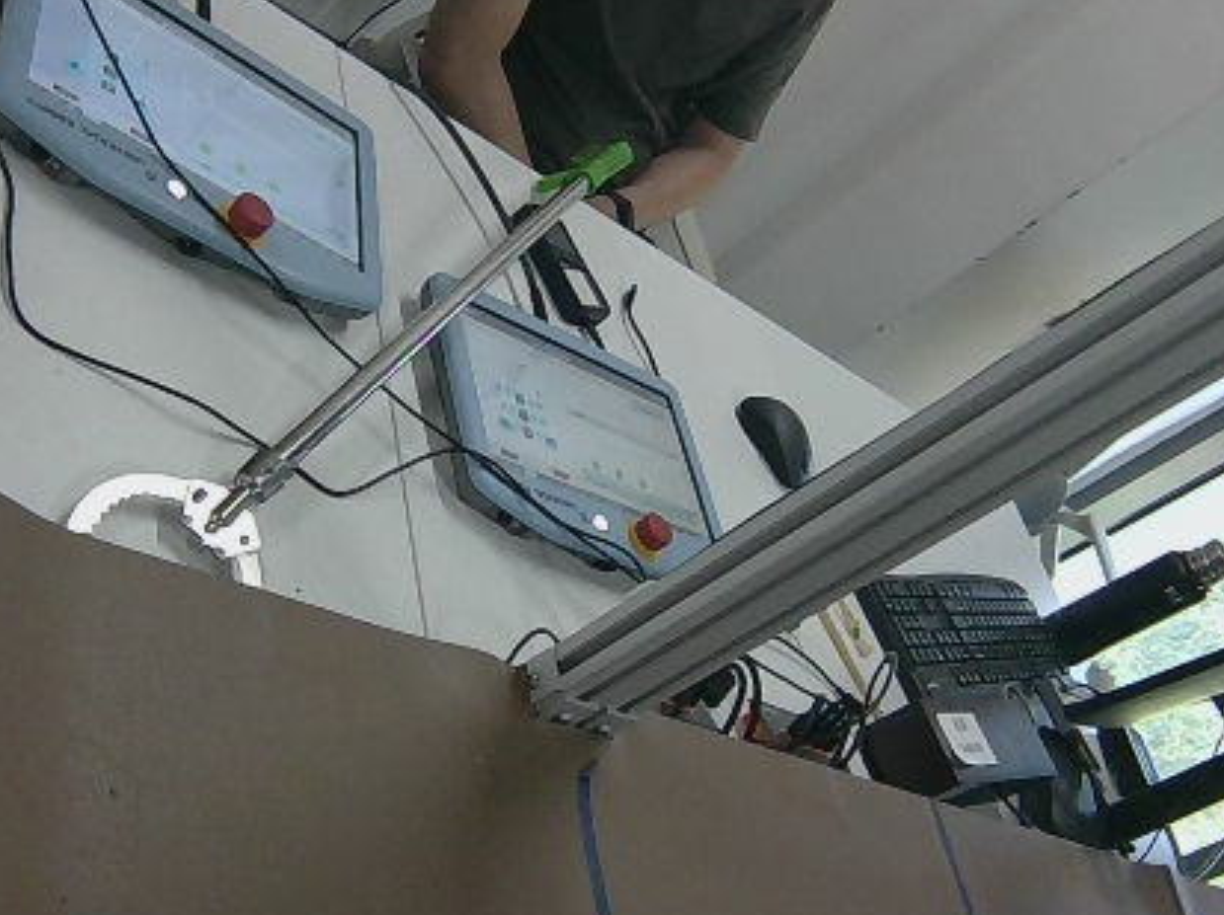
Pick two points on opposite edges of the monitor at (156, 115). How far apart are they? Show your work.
Real size ~ 29.5 cm
Edges: (0, 18), (378, 252)
Size in the image = sqrt((378 - 0)**2 + (252 - 18)**2) = 445 px
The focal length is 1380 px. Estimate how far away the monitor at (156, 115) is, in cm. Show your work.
Depth = focal length * real size / size in the image = 1380 * 29.5 / 445 = 91.5 cm
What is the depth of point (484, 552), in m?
0.97
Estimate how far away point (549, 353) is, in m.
1.13
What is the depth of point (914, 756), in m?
1.18
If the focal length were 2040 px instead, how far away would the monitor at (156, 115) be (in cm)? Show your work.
Depth = focal length * real size / size in the image = 2040 * 29.5 / 445 = 135.2 cm
